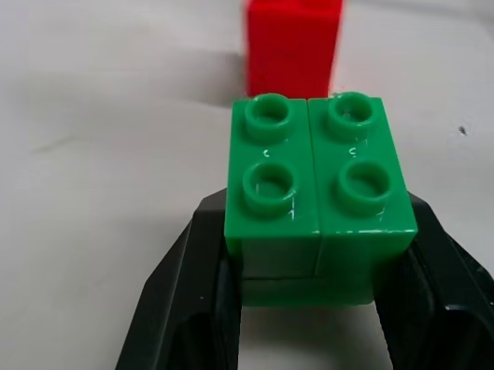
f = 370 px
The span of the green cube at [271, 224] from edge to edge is 1.7 cm.
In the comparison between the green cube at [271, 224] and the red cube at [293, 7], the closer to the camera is the green cube.
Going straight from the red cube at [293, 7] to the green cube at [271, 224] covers 7.7 cm.
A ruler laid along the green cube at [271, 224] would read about 3.9 cm.
